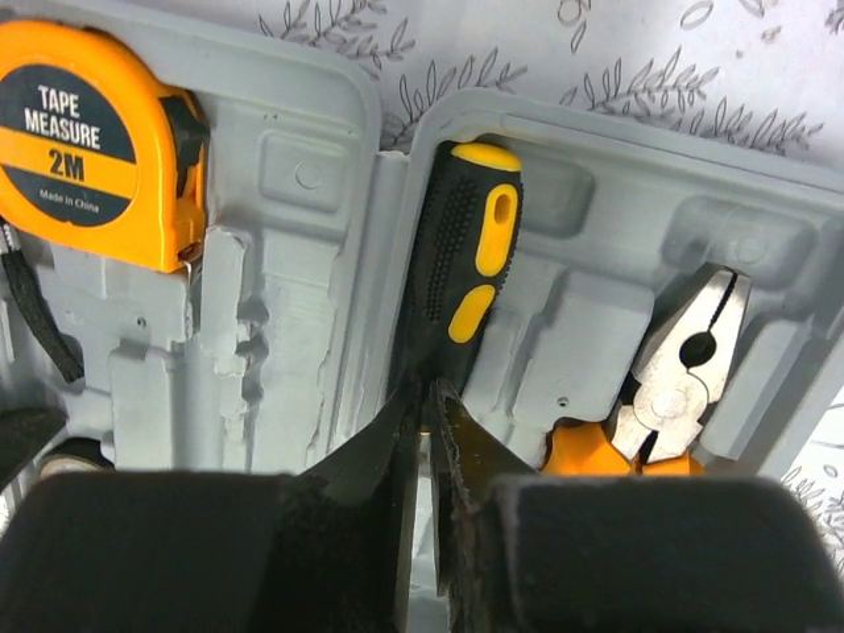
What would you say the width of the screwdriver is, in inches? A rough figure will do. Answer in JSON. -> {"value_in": 1}
